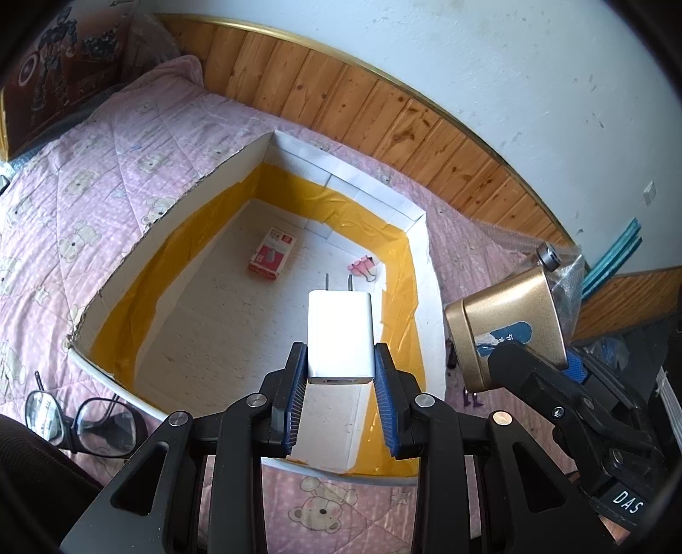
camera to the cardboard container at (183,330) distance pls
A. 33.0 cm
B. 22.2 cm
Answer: B. 22.2 cm
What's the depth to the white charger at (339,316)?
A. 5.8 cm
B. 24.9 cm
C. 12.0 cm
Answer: C. 12.0 cm
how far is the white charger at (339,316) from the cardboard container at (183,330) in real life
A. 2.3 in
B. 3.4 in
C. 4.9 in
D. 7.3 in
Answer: D. 7.3 in
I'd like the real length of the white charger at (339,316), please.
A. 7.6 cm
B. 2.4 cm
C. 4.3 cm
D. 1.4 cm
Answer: C. 4.3 cm
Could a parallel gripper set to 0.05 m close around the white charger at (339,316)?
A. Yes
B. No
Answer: A. Yes
